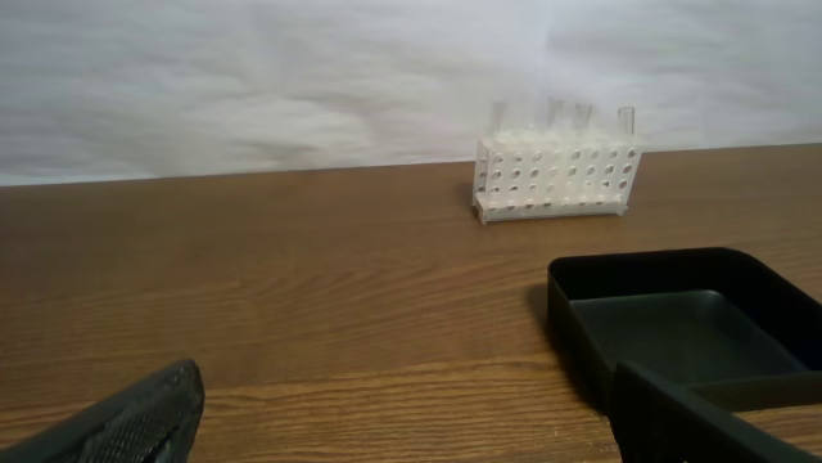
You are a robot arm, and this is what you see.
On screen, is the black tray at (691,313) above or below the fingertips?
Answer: above
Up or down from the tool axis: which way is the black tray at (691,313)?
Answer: down
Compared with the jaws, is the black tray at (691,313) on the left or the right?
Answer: right
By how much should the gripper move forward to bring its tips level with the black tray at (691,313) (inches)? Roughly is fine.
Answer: roughly 9 in
